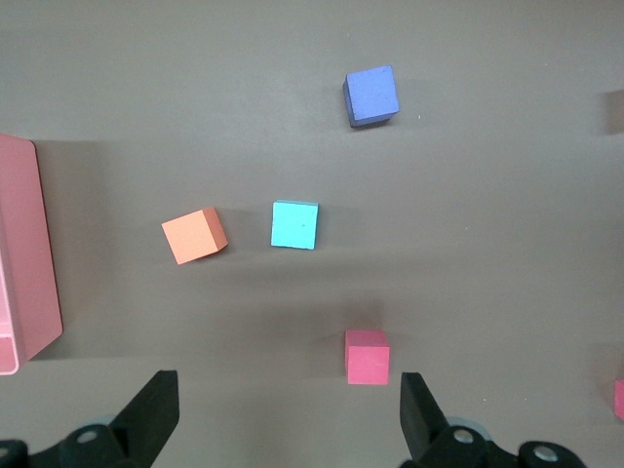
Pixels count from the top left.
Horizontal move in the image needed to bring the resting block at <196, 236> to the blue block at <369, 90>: right.
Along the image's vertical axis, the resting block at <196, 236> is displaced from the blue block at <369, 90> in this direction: down.
